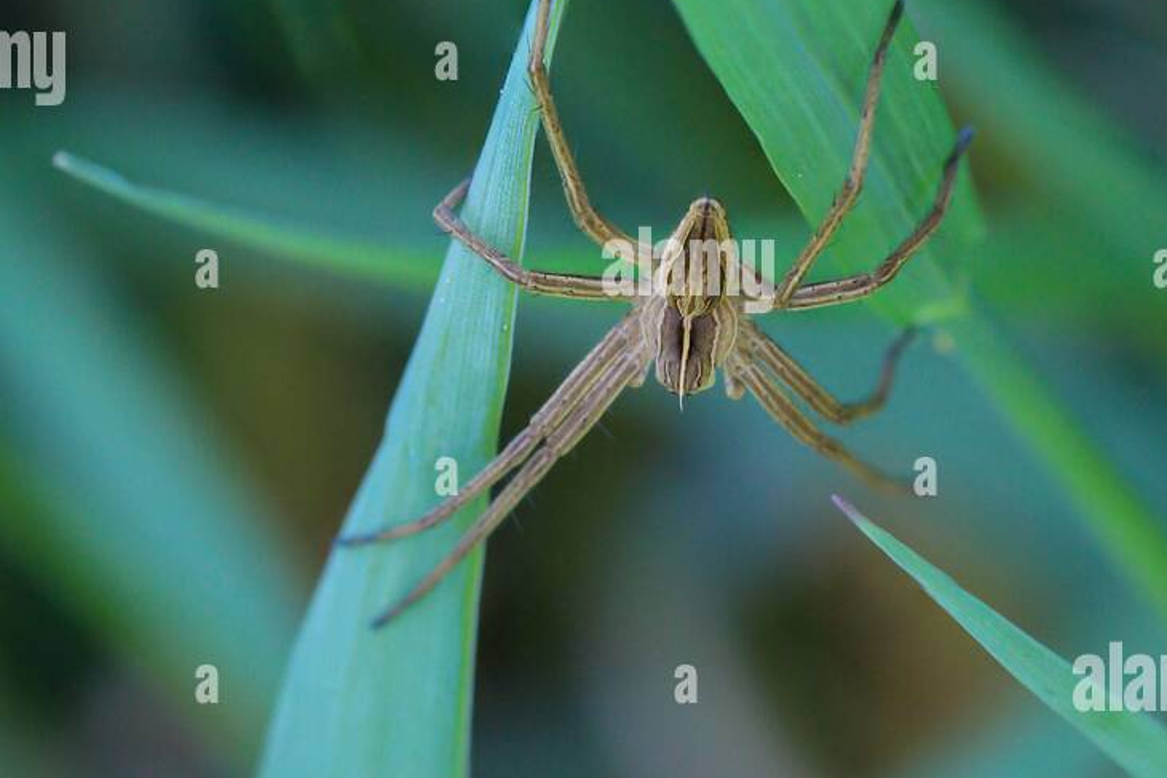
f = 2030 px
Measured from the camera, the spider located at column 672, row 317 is 11.6 centimetres away.
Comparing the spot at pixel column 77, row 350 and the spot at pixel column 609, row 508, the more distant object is the spot at pixel column 609, row 508.
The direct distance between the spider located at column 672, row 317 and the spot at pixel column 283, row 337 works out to 5.1 centimetres.
